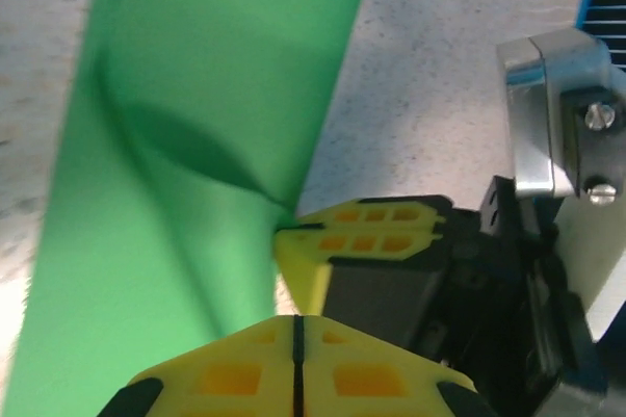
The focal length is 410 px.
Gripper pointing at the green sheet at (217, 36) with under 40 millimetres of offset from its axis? no
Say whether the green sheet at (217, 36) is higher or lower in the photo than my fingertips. higher
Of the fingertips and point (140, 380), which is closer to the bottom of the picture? point (140, 380)
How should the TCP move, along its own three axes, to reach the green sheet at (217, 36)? 26 millimetres left, then 57 millimetres up, then 68 millimetres forward
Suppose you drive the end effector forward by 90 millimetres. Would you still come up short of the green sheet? no
